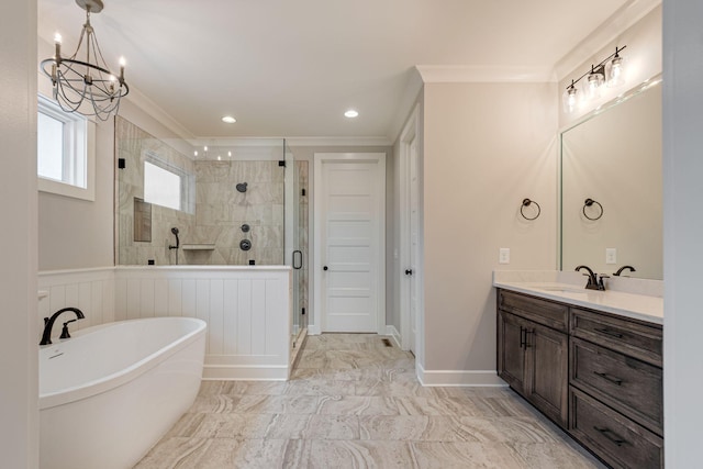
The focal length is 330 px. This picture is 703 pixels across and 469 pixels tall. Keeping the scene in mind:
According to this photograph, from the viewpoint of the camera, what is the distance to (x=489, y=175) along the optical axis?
8.82 feet

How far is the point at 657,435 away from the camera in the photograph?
1.35m

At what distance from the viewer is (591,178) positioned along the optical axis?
2.37 meters

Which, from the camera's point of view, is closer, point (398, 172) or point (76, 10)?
point (76, 10)

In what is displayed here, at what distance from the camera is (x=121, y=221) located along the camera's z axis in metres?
2.86

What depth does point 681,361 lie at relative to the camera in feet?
1.82

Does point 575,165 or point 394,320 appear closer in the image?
point 575,165

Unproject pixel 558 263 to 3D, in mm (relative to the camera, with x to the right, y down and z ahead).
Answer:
(1660, 229, 2678)

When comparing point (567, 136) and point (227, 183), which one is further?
point (227, 183)

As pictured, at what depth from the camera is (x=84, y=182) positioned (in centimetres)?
249

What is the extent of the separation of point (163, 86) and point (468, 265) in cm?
300

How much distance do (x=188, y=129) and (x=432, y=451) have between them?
399 cm

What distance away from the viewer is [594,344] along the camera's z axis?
172cm

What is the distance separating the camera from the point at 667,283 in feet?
1.99

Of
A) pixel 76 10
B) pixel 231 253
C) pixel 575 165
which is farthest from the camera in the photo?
pixel 231 253

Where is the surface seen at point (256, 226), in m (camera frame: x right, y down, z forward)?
(-0.96, -0.08, 3.37)

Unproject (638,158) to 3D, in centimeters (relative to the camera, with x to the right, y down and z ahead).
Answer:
(173, -46, 201)

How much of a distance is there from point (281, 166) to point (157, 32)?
1594 millimetres

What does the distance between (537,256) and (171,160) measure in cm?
353

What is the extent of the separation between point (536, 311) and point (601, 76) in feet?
5.35

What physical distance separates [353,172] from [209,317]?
2.49 meters

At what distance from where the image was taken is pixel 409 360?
3340 millimetres

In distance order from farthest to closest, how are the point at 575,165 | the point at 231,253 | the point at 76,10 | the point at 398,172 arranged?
the point at 398,172, the point at 231,253, the point at 575,165, the point at 76,10
